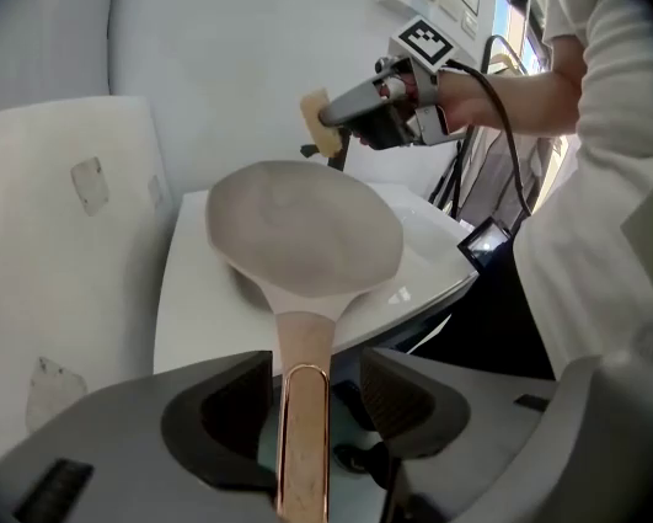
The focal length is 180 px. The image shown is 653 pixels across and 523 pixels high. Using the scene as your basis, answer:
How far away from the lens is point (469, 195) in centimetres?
75.9

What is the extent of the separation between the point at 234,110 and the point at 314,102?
25.6cm

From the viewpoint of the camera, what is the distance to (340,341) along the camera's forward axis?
199 mm

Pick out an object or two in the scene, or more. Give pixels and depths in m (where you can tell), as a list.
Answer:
- handle [304, 433]
- sponge [315, 119]: 0.202 m

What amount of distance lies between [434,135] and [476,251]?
253mm

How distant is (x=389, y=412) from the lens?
0.212 ft

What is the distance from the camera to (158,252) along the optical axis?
0.272 metres

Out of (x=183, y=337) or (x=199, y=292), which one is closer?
(x=183, y=337)

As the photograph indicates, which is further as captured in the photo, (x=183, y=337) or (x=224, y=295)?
(x=224, y=295)

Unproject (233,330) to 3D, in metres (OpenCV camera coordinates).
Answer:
(-0.100, 0.075, 0.180)

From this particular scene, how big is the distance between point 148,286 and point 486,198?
1.222m

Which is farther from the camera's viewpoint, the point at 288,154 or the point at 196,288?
the point at 288,154

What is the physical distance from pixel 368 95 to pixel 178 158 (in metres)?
0.418

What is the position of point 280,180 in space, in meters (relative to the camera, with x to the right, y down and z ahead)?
(-0.085, -0.153, 0.324)

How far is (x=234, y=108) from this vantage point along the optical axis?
1.002ft

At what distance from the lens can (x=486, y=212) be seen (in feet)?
2.447

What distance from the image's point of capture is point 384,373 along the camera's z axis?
0.070m

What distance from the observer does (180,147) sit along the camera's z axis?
303 mm
